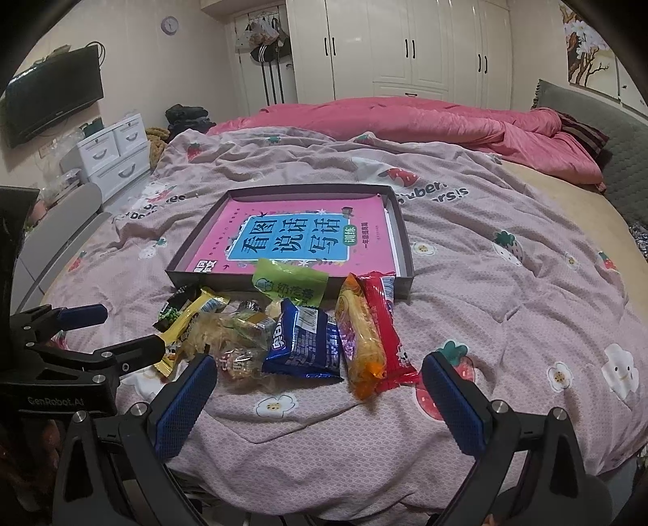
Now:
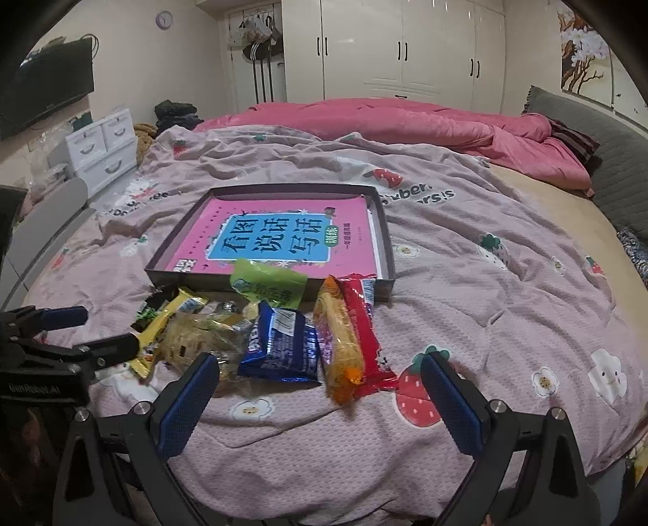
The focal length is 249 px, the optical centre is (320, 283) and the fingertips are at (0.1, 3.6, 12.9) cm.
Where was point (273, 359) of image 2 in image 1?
[297, 356]
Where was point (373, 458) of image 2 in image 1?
[394, 451]
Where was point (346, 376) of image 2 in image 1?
[369, 370]
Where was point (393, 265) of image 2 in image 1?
[411, 263]
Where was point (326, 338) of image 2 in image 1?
[348, 334]
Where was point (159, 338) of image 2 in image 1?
[182, 338]
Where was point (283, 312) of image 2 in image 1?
[306, 309]
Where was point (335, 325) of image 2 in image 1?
[357, 322]
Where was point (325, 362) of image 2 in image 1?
[348, 358]
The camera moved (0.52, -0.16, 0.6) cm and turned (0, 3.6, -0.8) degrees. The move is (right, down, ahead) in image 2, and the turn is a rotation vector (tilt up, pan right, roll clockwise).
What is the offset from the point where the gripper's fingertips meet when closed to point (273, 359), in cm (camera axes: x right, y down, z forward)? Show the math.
Match in image 1: (297, 356)
Lens distortion: small
With the camera's turn undone = (297, 356) rotated by (0, -3.6, 0.8) degrees = (280, 356)
Shift in x = 280 - 273 = 7 px, too small to triangulate
Depth by eye ≈ 18.3 cm
Right of the camera ≈ -3.6 cm
Down from the camera ≈ 5.9 cm
Offset = (right, down, depth) - fingertips = (-3.6, 5.9, 18.3) - (0.1, 3.6, 12.9) = (-3.7, 2.3, 5.4) cm
Would closing now pinch that exact spot? no
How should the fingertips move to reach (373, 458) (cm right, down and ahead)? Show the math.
Match in image 1: (394, 451)
Lens distortion: too large to triangulate
Depth by eye ≈ 14.6 cm
Right of the camera ≈ 3.8 cm
Down from the camera ≈ 12.8 cm
Offset = (right, down, depth) - fingertips = (3.8, 12.8, 14.6) - (0.1, 3.6, 12.9) = (3.7, 9.2, 1.7) cm
Would closing now pinch that exact spot? no
